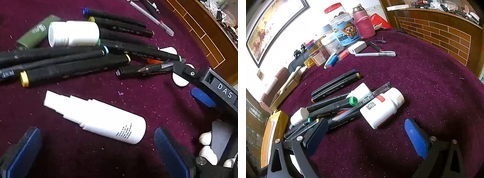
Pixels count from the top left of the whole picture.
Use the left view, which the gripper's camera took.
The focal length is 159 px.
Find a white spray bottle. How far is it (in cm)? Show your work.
Location: (95, 119)
Endpoints: (89, 131), (99, 101)
Span in pixels = sqrt((99 - 89)^2 + (131 - 101)^2) = 32 px
Real span ≈ 3.2 cm
Distance = focal length * real span / span in pixels = 159 * 3.2 / 32 = 15.9 cm
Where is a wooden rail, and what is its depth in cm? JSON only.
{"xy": [203, 24], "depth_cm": 80.8}
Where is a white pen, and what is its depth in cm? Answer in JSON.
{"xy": [151, 18], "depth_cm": 37.5}
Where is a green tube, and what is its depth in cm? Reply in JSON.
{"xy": [35, 34], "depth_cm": 17.3}
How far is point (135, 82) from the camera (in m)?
0.219
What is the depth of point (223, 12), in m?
0.726
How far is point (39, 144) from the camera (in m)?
0.107
